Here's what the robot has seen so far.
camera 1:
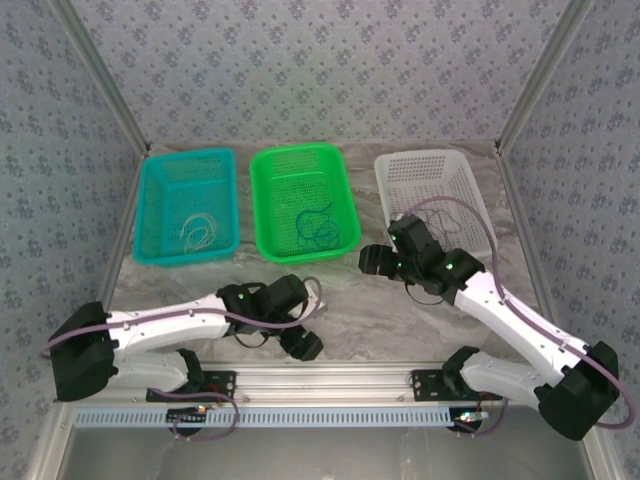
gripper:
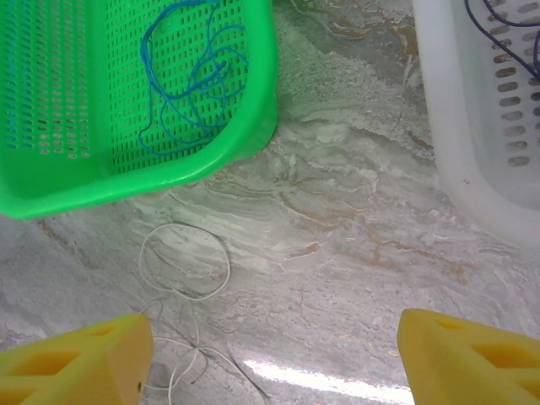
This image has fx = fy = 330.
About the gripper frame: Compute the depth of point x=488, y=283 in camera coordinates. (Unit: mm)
203
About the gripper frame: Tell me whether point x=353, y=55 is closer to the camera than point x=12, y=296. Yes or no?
yes
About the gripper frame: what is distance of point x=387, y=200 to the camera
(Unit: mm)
231
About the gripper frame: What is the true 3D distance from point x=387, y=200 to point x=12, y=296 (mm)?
430
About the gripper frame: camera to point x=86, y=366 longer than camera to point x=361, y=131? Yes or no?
no
